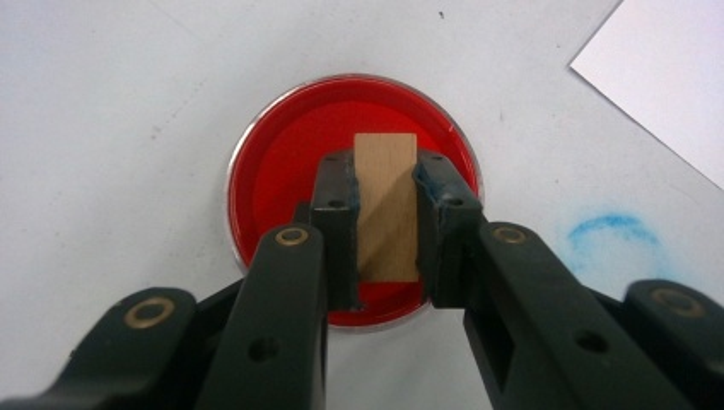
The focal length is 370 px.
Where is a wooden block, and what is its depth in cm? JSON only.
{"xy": [385, 151], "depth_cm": 9.6}
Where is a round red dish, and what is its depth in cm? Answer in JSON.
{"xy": [342, 106], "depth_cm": 11.7}
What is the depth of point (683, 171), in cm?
12.7
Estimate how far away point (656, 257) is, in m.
0.125
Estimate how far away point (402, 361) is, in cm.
12.2
